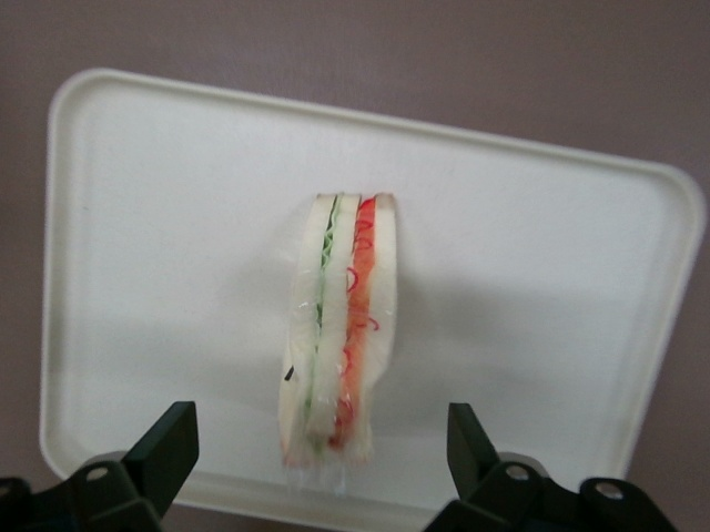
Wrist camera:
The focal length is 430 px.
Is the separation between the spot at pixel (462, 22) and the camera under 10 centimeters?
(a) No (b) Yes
(a)
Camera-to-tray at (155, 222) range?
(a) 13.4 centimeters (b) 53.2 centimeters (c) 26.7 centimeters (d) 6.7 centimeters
(c)
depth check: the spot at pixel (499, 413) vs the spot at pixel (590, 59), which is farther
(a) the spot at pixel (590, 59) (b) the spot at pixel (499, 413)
(b)
